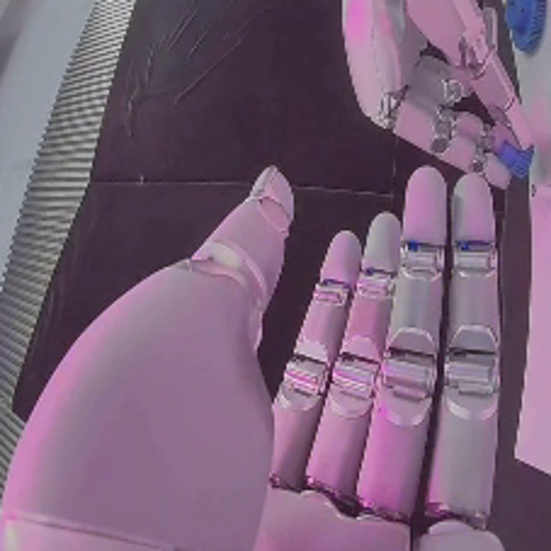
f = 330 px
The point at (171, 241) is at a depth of eighty centimetres.
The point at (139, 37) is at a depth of one hundred one centimetres.
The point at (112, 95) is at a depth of one hundred one centimetres.
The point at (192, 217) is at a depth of seventy-nine centimetres.
